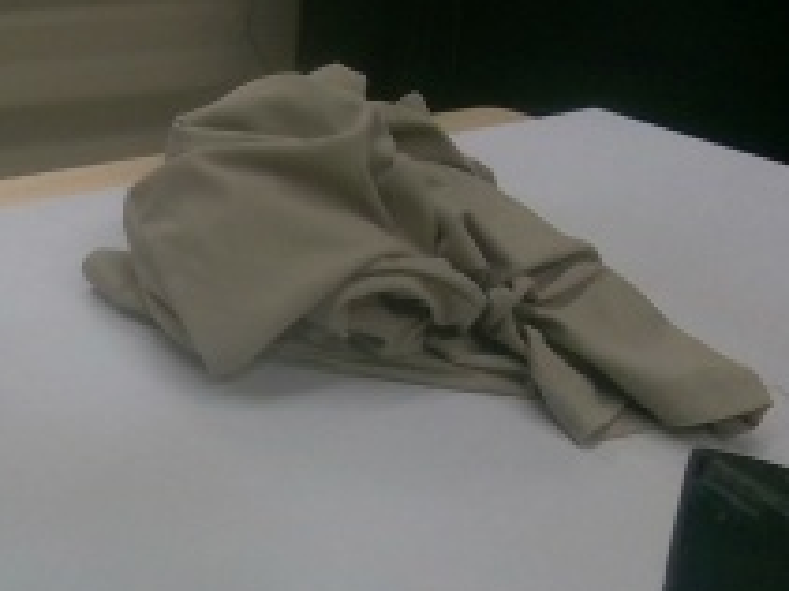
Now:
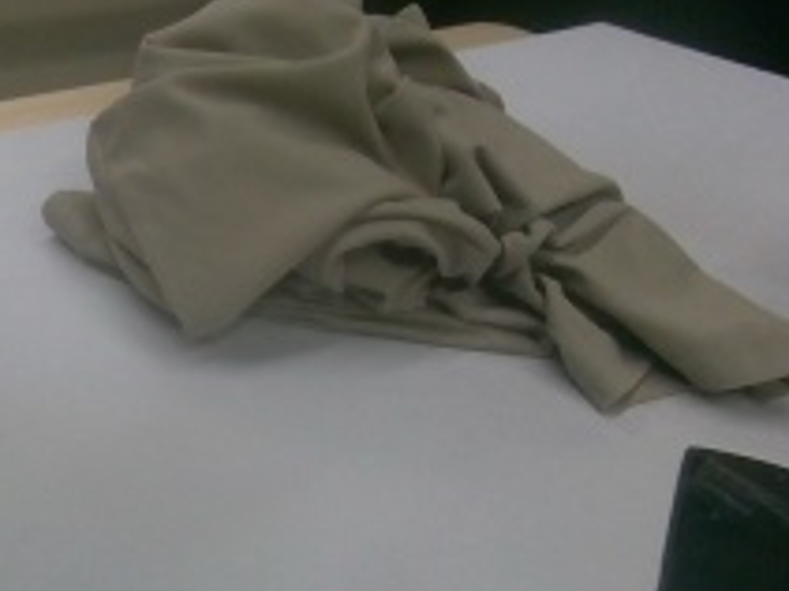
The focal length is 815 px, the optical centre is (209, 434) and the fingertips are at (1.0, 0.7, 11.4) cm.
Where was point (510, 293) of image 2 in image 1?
[497, 341]
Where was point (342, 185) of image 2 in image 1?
[347, 244]
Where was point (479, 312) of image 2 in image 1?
[469, 357]
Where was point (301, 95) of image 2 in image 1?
[312, 168]
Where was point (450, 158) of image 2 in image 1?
[442, 223]
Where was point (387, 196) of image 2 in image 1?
[386, 254]
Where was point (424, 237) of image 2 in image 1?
[419, 290]
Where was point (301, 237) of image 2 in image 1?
[310, 289]
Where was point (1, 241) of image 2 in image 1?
[43, 293]
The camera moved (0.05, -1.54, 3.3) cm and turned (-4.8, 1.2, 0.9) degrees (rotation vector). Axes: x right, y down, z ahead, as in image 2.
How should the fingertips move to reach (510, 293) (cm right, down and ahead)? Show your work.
In image 1: (497, 341)
Lens distortion: small
Corrected for the turn = (497, 341) rotated by (4.8, -1.2, -0.9) degrees = (480, 267)
Shift in x = 480 - 510 = -30 px
Pixels from centre = 480 - 209 = 271 px
Depth = (focal length · move right - pixels from centre · move ahead) / shift = (815 · 0.05 - 271 · 3.3) / (-30) = (40.75 - 894.3) / (-30) = -853.55 / (-30) = 28.5 cm
Right of the camera = (x - centre x) · depth / focal length = (510 - 209) · 28.5 / 815 = 10.5 cm
Down from the camera = (y - centre y) · depth / focal length = (293 - 434) · 28.5 / 815 = -4.9 cm
From the fingertips = (right, down, depth) - fingertips = (10.5, -4.9, 28.5) - (1.0, 0.7, 11.4) = (9.5, -5.6, 17.1) cm
Would closing now pinch that exact spot? no
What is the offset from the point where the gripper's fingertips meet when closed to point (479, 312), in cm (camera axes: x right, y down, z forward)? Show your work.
In image 1: (469, 357)
Lens distortion: small
Corrected for the turn = (469, 357) rotated by (4.8, -1.2, -0.9) degrees = (451, 284)
Shift in x = 451 - 479 = -28 px
Pixels from centre = 451 - 209 = 242 px
Depth = (focal length · move right - pixels from centre · move ahead) / shift = (815 · 0.05 - 242 · 3.3) / (-28) = (40.75 - 798.6) / (-28) = -757.85 / (-28) = 27.1 cm
Right of the camera = (x - centre x) · depth / focal length = (479 - 209) · 27.1 / 815 = 9.0 cm
Down from the camera = (y - centre y) · depth / focal length = (312 - 434) · 27.1 / 815 = -4.1 cm
From the fingertips = (right, down, depth) - fingertips = (9.0, -4.1, 27.1) - (1.0, 0.7, 11.4) = (8.0, -4.8, 15.7) cm
Would closing now pinch that exact spot? no
